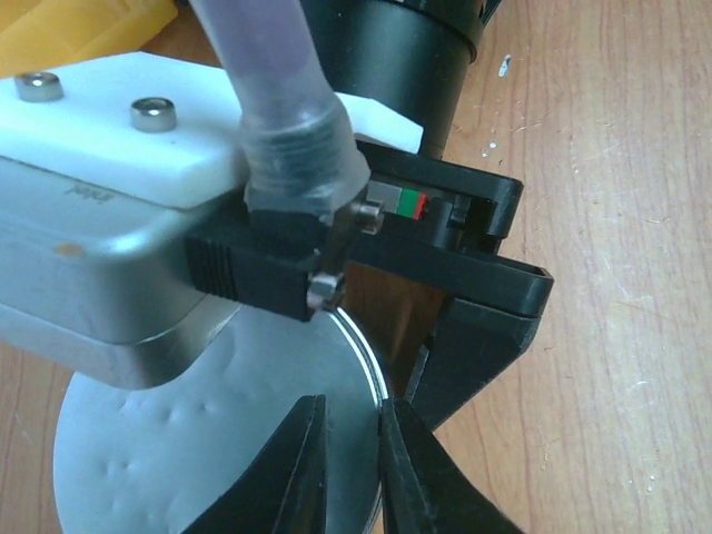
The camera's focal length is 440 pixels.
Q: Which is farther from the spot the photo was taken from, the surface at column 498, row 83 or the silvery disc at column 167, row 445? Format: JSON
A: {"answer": "surface at column 498, row 83"}
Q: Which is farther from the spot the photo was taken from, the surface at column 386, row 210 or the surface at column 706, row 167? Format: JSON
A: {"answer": "surface at column 706, row 167"}
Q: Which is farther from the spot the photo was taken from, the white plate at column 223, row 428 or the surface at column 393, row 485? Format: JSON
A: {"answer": "white plate at column 223, row 428"}
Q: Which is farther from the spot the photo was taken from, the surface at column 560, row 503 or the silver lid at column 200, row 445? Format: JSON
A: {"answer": "surface at column 560, row 503"}
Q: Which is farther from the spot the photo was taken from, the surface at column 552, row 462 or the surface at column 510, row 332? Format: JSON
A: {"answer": "surface at column 552, row 462"}
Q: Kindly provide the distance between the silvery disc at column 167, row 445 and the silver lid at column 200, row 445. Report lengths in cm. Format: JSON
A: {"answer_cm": 0.8}
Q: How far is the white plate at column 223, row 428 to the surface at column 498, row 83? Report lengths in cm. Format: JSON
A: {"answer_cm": 16.1}
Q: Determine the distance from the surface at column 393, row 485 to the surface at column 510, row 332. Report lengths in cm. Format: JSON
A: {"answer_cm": 4.2}
